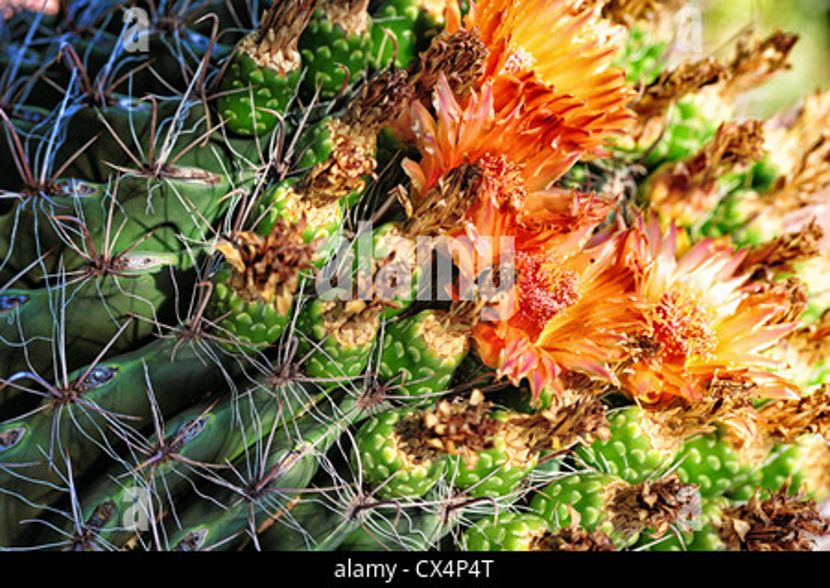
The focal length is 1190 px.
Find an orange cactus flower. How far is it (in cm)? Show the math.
Location: (699, 321)
Opposite edges: (639, 225), (760, 395)
Size in pixels = sqrt((760 - 639)**2 + (395 - 225)**2) = 209 px
True size ~ 6.5 cm
Distance = focal length * true size / size in pixels = 1190 * 6.5 / 209 = 37.0 cm
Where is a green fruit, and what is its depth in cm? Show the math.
Location: (628, 448)
Opposite edges: (578, 446), (675, 452)
Size in pixels = sqrt((675 - 578)**2 + (452 - 446)**2) = 97 px
True size ~ 3.0 cm
Distance = focal length * true size / size in pixels = 1190 * 3.0 / 97 = 36.8 cm
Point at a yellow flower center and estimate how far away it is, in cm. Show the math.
Location: (545, 292)
Opposite edges: (530, 334), (556, 260)
Size in pixels = sqrt((556 - 530)**2 + (334 - 260)**2) = 78 px
True size ~ 2.2 cm
Distance = focal length * true size / size in pixels = 1190 * 2.2 / 78 = 33.6 cm
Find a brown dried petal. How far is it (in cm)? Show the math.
Location: (653, 505)
Opposite edges: (607, 507), (699, 502)
Size in pixels = sqrt((699 - 607)**2 + (507 - 502)**2) = 92 px
True size ~ 2.7 cm
Distance = focal length * true size / size in pixels = 1190 * 2.7 / 92 = 34.9 cm
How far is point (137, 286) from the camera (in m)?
0.322
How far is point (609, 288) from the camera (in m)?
0.352
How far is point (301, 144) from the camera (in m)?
0.335
